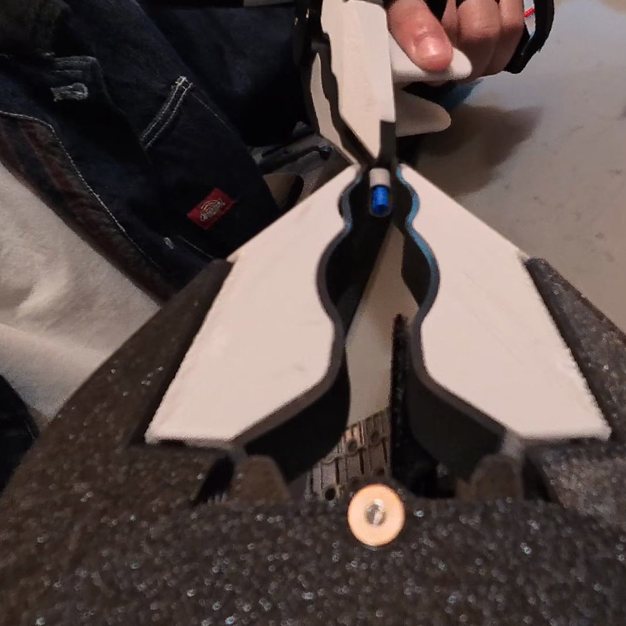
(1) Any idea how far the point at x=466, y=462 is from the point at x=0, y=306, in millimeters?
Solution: 327 millimeters.
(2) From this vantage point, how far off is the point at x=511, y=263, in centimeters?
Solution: 8.9 centimeters.
